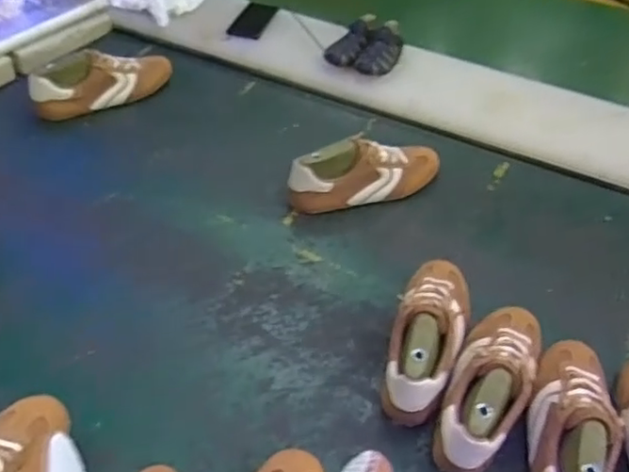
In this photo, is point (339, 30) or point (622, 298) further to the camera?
point (339, 30)

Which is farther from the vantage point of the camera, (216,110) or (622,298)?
(216,110)

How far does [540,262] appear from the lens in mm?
983

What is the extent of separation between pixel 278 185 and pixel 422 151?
0.850ft

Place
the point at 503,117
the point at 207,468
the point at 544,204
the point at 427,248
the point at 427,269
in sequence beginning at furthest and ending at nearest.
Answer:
the point at 503,117 > the point at 544,204 > the point at 427,248 > the point at 427,269 > the point at 207,468

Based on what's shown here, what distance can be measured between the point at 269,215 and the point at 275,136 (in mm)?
244

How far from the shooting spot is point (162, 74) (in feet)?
4.228

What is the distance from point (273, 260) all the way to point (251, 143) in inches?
13.38

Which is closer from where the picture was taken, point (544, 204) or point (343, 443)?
point (343, 443)

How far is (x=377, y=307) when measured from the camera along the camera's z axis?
87.8 cm

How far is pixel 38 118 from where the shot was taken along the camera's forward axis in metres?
1.154

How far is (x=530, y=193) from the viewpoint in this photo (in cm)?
108.6

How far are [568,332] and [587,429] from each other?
0.944ft

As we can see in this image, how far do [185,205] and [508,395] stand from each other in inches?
23.11

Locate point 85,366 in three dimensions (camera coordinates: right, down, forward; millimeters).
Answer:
(-272, 154, 748)

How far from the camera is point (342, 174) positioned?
1007 millimetres

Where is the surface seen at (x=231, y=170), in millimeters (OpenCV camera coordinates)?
(-150, -119, 1126)

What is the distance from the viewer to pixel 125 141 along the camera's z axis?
3.796 feet

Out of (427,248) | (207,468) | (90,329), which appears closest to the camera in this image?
(207,468)

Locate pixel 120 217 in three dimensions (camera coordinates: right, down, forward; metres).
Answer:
(-0.305, -0.030, 0.986)

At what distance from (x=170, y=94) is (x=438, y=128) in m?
0.552

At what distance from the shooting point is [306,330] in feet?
2.742

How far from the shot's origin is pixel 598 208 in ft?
3.626
